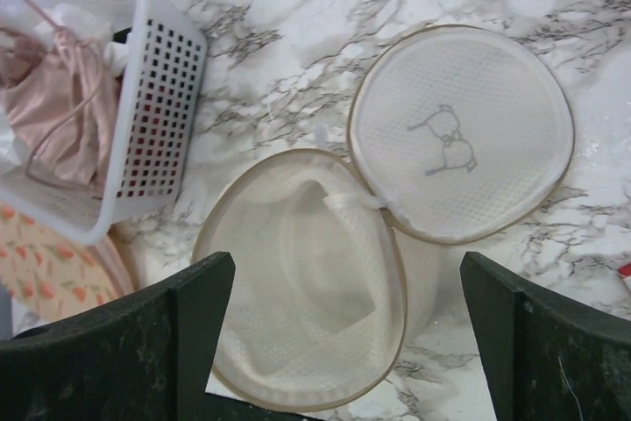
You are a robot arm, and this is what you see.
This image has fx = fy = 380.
(1) If the gripper moves 600 millimetres in the direction it points, is it still short of the basket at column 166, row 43, or not?
Solution: No.
(2) Give the horizontal offset in the image from the fingertips to the basket.
Solution: The side offset from the fingertips to the basket works out to 174 millimetres left.
(3) In this image, is the bag at column 58, row 85 less than 900 millimetres from the tips of the fingers?
Solution: Yes.
